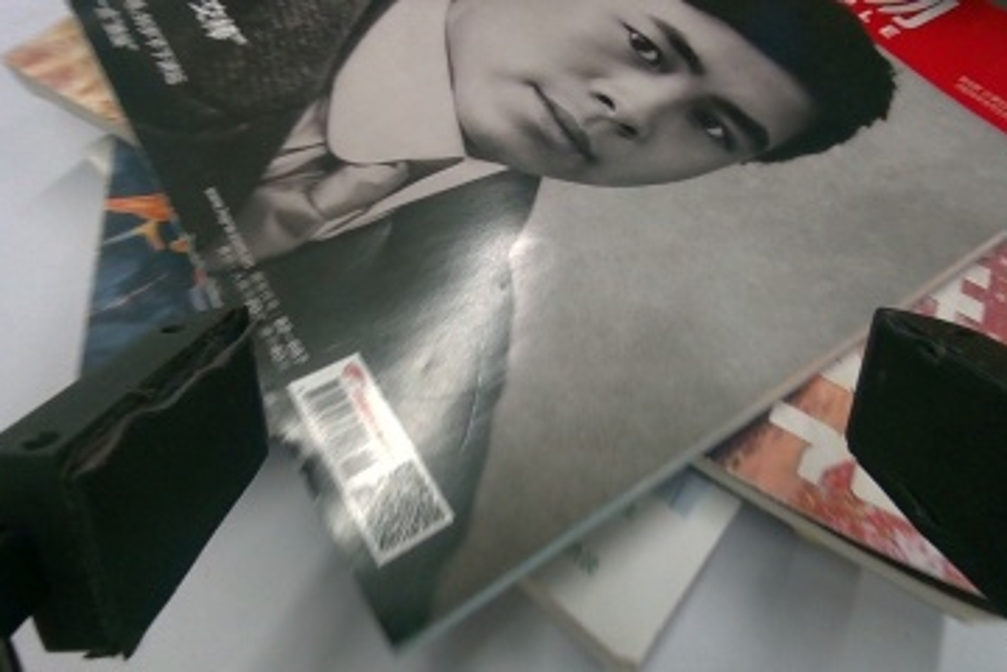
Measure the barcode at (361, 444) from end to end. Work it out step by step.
Actual span ≈ 3.7 cm
Opposite edges: (319, 371), (416, 541)
Span in pixels = sqrt((416 - 319)^2 + (541 - 371)^2) = 196 px
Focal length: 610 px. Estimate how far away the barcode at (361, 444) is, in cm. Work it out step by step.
Depth = focal length * actual span / span in pixels = 610 * 3.7 / 196 = 11.5 cm
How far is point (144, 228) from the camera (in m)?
0.139
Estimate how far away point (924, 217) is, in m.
0.156
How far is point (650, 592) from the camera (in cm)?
12.1
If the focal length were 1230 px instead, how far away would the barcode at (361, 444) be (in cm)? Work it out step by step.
Depth = focal length * actual span / span in pixels = 1230 * 3.7 / 196 = 23.2 cm
